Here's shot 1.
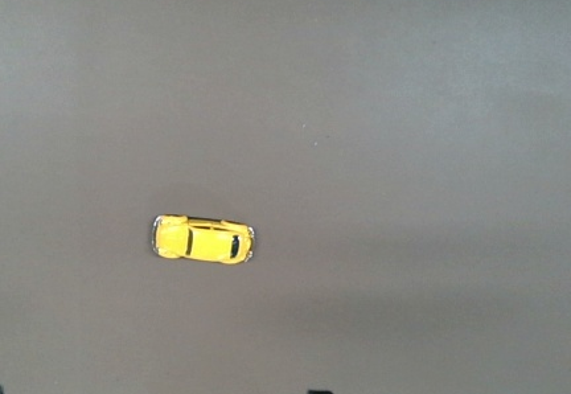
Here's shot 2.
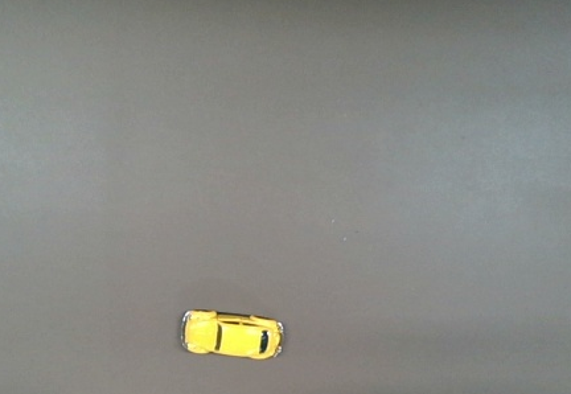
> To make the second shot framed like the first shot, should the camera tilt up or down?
Down
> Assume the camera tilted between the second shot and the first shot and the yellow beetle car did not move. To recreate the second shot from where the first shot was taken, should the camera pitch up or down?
Up
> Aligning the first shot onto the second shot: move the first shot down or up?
Down
